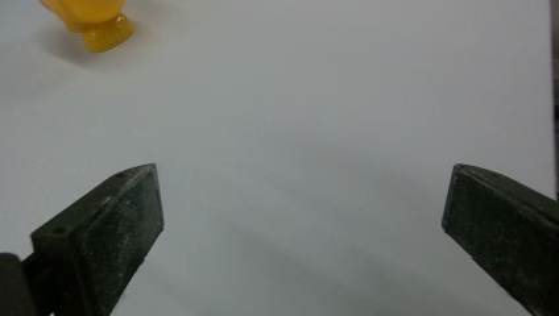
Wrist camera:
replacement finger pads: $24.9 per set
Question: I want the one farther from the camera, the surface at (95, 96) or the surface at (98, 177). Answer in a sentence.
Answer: The farther one is the surface at (95, 96).

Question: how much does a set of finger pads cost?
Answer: $24.9 per set

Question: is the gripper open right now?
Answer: yes, its two jaws are spread apart.

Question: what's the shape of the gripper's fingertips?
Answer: blocky with slanted sides

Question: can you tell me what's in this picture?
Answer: two dark gripper jaws are held over a plain pale surface, with part of a shiny yellow object showing at the top left.

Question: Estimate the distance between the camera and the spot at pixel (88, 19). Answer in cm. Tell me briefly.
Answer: Roughly 23.7 cm.

